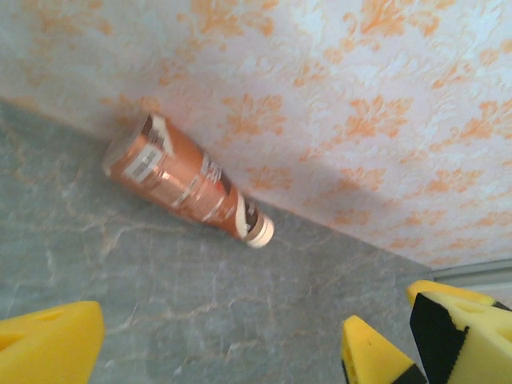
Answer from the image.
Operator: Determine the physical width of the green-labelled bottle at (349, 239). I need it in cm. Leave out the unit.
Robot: no green-labelled bottle visible
